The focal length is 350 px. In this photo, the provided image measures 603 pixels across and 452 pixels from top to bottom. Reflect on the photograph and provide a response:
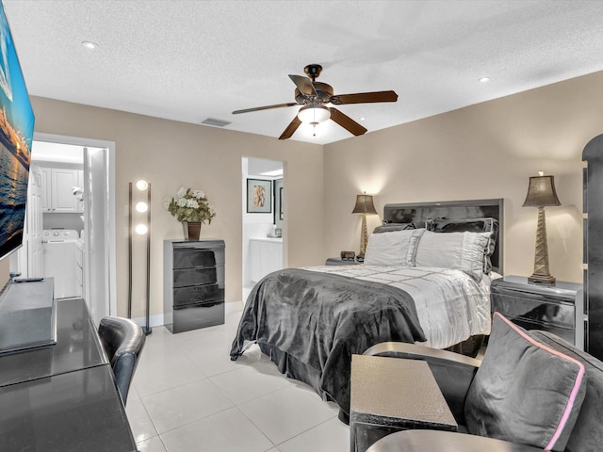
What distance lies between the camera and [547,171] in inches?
128

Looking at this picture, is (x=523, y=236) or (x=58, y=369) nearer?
(x=58, y=369)

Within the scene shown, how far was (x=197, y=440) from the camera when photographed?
2.00 meters

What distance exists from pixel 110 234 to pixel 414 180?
3655mm

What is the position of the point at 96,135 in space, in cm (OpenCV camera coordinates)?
(-222, -99, 379)

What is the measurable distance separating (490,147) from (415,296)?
2136mm

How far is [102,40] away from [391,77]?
227 centimetres

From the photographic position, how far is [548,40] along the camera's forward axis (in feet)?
8.06

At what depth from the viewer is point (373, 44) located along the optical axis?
250 cm

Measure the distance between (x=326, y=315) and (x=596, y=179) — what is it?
1949mm

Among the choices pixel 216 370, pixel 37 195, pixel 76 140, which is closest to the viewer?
pixel 216 370

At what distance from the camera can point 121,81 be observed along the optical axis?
3111 mm

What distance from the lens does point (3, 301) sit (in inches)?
49.3

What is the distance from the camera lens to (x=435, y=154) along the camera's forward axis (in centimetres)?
418

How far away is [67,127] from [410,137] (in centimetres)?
390

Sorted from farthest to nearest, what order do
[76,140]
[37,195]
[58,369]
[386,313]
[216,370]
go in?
[37,195] > [76,140] > [216,370] > [386,313] > [58,369]

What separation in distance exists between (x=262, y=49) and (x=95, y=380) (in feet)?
7.87

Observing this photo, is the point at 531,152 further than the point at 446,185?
No

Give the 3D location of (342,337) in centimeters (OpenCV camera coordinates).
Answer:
(26, 70, 219)

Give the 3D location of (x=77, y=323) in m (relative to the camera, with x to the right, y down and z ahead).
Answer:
(-0.85, 0.37, 1.33)

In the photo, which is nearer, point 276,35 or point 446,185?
point 276,35

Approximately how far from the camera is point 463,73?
301cm

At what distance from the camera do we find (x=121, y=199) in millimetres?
3959
